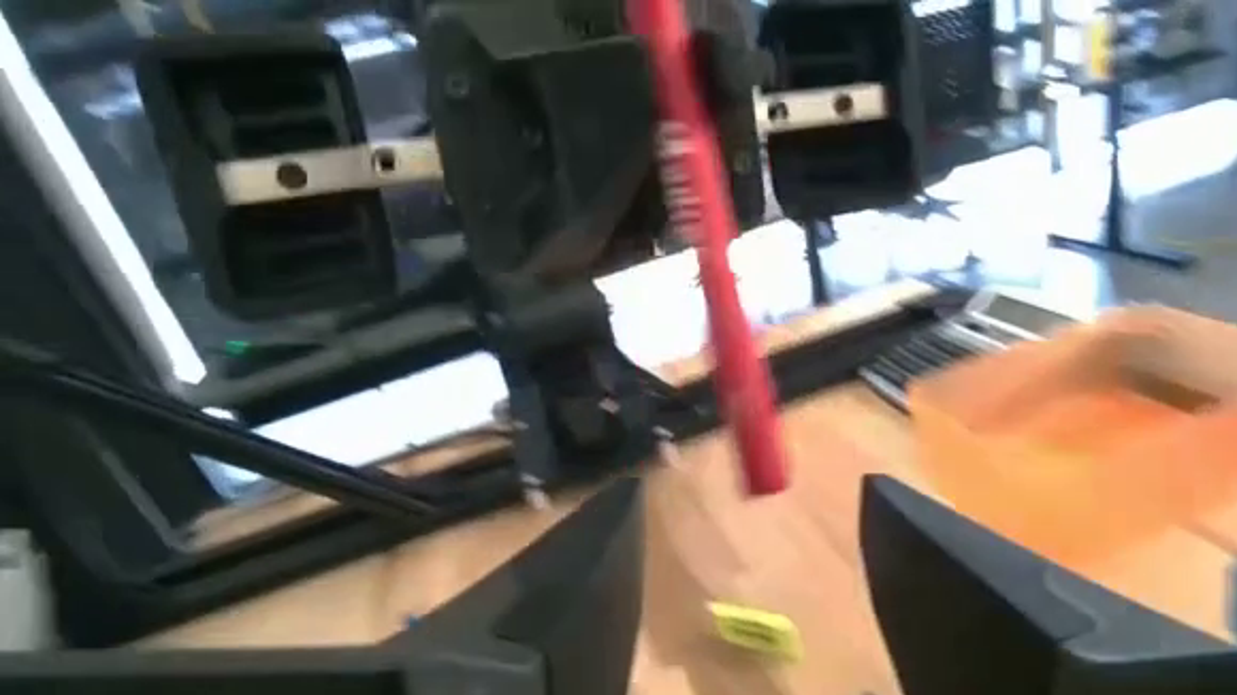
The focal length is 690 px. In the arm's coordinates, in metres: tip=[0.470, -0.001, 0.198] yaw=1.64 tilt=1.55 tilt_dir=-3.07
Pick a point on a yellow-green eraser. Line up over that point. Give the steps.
Yellow-green eraser: at (747, 627)
Going straight down, the gripper lands: below the picture
Error right in the picture ≈ -0.026 m
Error up in the picture ≈ 0.185 m
Picture right, in the arm's axes = (cos(yaw), sin(yaw)) = (cos(1.64), sin(1.64)) = (-0.069, 0.998)
Picture up, in the arm's axes = (-sin(yaw), cos(yaw)) = (-0.998, -0.069)
Move = error right × picture right + error up × picture up = -0.026 × (-0.069, 0.998) + 0.185 × (-0.998, -0.069) = (-0.183, -0.039) m
Goal = tip + move = (0.470, -0.001) + (-0.183, -0.039) = (0.287, -0.040) m
Distance to move = √((-0.183)² + (-0.039)²) = 0.187 m
Lined up to begin with (within 0.02 m)? 0.187 ≥ 0.02, so no
